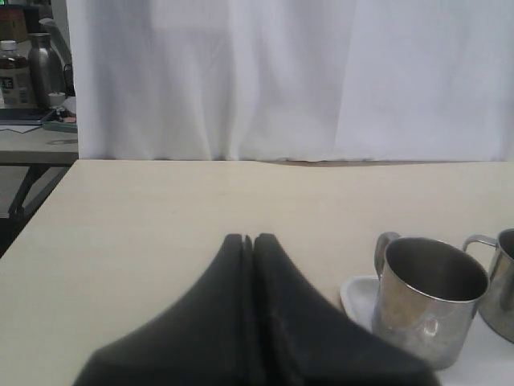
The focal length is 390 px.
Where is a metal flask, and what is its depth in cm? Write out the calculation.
Location: (45, 63)
Endpoints: (40, 33), (50, 92)
Span in the image = √((50 - 40)² + (92 - 33)²) = 60 px
True span ≈ 14.3 cm
Distance from the camera = focal length × true span / span in the image = 390 × 14.3 / 60 = 93.0 cm
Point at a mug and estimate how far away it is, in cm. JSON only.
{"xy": [432, 283], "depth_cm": 36.3}
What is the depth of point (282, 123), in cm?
66.7
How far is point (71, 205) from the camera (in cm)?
55.1
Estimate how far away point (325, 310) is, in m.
0.07
